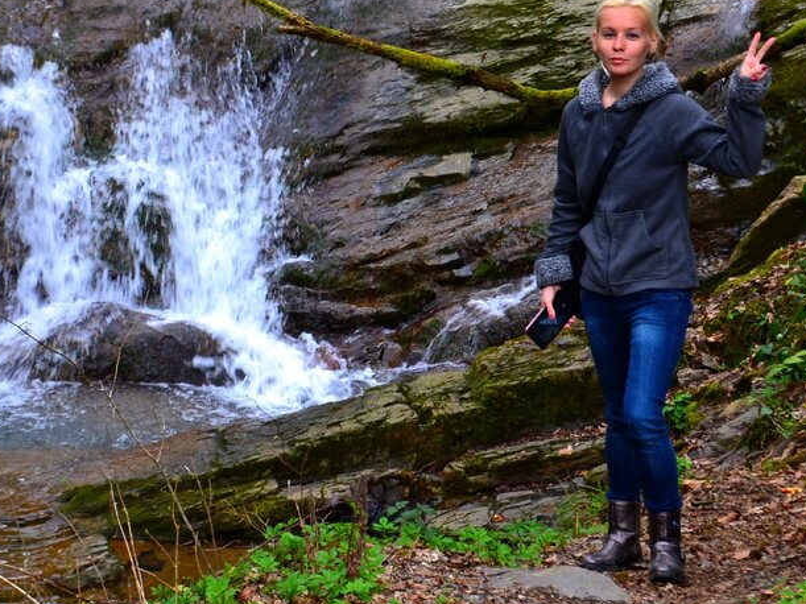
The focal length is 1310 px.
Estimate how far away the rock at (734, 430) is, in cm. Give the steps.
Edge pixels: (758, 401), (714, 460)
True size ~ 31.7 cm
Size in pixels = sqrt((758 - 714)**2 + (460 - 401)**2) = 74 px
Depth = focal length * true size / size in pixels = 1310 * 31.7 / 74 = 561.2 cm
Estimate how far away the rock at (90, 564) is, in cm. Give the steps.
Edge pixels: (45, 581), (122, 559)
True size ~ 35.0 cm
Size in pixels = sqrt((122 - 45)**2 + (581 - 559)**2) = 80 px
Depth = focal length * true size / size in pixels = 1310 * 35.0 / 80 = 573.1 cm
